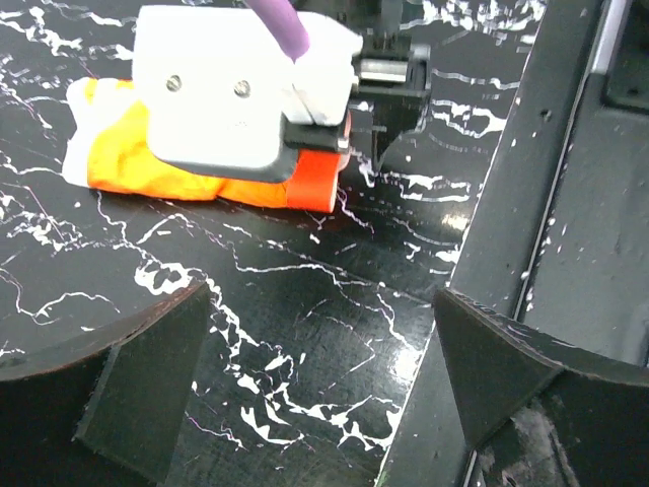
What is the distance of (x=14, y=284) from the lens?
0.296 m

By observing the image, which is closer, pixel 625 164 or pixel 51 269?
pixel 625 164

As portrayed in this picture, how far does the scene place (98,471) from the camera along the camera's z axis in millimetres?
81

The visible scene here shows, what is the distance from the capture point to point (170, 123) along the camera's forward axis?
0.110 meters

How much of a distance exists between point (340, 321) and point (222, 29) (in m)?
0.173

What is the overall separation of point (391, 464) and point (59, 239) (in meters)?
0.288

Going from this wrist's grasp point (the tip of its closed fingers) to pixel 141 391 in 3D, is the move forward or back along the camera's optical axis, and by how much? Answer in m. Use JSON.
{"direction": "back", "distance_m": 0.053}

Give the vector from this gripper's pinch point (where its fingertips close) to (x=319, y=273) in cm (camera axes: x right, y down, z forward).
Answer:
(-0.2, -0.3, 10.5)

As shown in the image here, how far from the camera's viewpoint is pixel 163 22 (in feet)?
0.353

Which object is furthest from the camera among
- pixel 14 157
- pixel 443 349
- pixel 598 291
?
pixel 14 157

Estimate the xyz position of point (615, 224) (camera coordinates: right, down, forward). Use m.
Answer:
(0.169, -0.013, 0.228)

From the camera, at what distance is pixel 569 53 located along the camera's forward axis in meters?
0.302

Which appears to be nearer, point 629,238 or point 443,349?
point 443,349

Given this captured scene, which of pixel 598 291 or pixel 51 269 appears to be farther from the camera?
pixel 51 269

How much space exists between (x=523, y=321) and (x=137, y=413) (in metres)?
0.198

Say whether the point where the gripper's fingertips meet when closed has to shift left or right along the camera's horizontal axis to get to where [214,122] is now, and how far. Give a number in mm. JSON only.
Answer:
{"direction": "left", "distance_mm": 29}

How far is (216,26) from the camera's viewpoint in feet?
0.345

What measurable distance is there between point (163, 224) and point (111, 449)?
230mm

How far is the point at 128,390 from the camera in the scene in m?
0.090

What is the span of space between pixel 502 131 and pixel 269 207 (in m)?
0.170

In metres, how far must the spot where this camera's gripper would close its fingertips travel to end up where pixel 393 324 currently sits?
0.097

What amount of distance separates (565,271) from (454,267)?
0.061 metres

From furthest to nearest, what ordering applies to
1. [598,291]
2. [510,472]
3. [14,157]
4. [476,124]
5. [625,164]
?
[14,157]
[476,124]
[625,164]
[598,291]
[510,472]

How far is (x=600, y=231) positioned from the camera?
9.00 inches

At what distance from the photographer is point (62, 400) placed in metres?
0.067

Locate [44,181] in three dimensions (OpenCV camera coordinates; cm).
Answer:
(-24.1, -5.6, 33.4)

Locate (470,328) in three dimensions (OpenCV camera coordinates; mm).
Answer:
(42, 23, 114)
